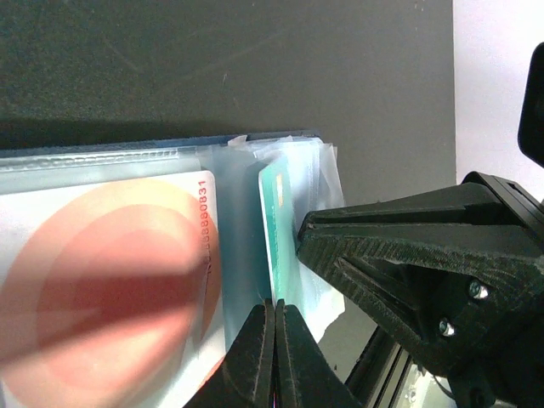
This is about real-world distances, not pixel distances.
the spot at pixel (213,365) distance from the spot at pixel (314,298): 64 mm
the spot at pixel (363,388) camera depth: 245 mm
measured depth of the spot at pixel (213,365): 103 mm
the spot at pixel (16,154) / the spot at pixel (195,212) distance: 42 mm
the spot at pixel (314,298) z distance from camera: 154 mm
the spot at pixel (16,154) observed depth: 67 mm
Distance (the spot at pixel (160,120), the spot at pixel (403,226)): 91 mm
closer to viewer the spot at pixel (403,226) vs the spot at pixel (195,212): the spot at pixel (195,212)
